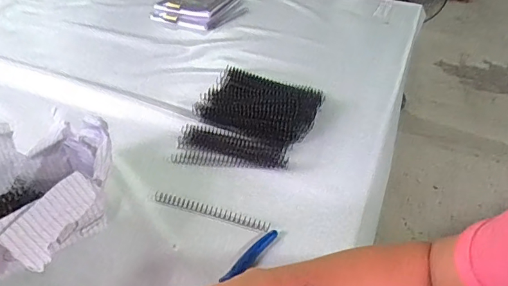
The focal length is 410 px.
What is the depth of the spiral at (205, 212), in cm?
53.0
